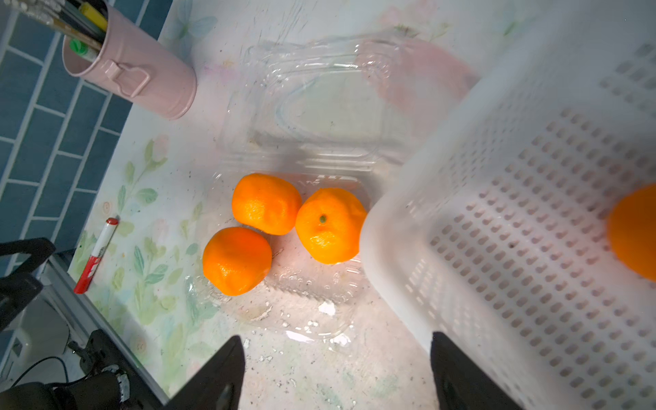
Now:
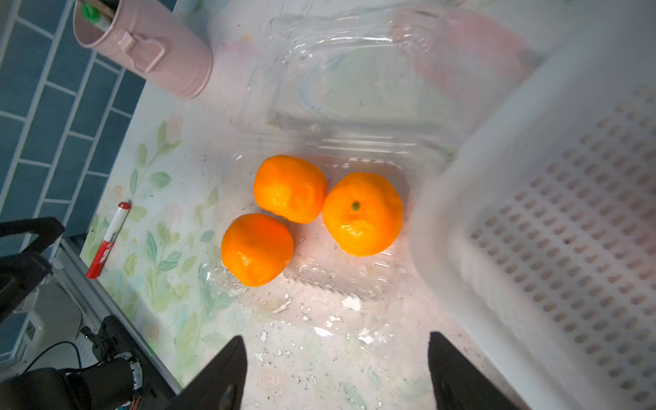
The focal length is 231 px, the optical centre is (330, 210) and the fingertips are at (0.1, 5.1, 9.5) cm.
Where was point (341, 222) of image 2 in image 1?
[311, 233]
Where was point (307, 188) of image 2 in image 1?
[280, 203]
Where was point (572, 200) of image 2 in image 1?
[514, 208]
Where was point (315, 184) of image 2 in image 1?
[287, 199]
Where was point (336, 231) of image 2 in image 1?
[306, 242]
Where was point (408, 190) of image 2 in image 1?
[369, 203]
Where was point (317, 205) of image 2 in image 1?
[291, 219]
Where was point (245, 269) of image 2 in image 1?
[224, 279]
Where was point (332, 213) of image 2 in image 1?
[303, 225]
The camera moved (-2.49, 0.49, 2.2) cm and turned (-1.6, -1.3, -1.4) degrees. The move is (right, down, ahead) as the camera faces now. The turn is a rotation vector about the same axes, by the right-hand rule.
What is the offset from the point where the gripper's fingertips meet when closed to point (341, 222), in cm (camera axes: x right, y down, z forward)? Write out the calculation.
In image 1: (311, 233)
Lens distortion: small
Corrected for the turn = (311, 233) rotated by (1.6, 1.3, 1.4) degrees = (316, 226)
Shift in x = 316 - 341 = -25 px
Pixels from centre = 316 - 330 = -14 px
Depth = (focal length * move right - pixels from centre * move ahead) / shift = (231 * (-2.49) - (-14) * 2.2) / (-25) = (-575.19 - (-30.8)) / (-25) = -544.39 / (-25) = 21.8 cm
Right of the camera = (x - centre x) * depth / focal length = (341 - 330) * 21.8 / 231 = 1.0 cm
Down from the camera = (y - centre y) * depth / focal length = (222 - 210) * 21.8 / 231 = 1.1 cm
From the fingertips = (right, down, depth) - fingertips = (1.0, 1.1, 21.8) - (0.1, 5.1, 9.5) = (0.9, -4.0, 12.3) cm
Is that point where the fingertips would close? no
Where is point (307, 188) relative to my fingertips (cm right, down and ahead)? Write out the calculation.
In image 1: (280, 203)
Lens distortion: small
Corrected for the turn = (280, 203) rotated by (1.6, 1.3, 1.4) degrees = (286, 195)
Shift in x = 286 - 307 = -21 px
Pixels from centre = 286 - 330 = -44 px
Depth = (focal length * move right - pixels from centre * move ahead) / shift = (231 * (-2.49) - (-44) * 2.2) / (-21) = (-575.19 - (-96.8)) / (-21) = -478.39 / (-21) = 22.8 cm
Right of the camera: about -2.2 cm
Down from the camera: about -2.0 cm
From the fingertips = (right, down, depth) - fingertips = (-2.2, -2.0, 22.8) - (0.1, 5.1, 9.5) = (-2.3, -7.1, 13.3) cm
Is that point where the fingertips would close? no
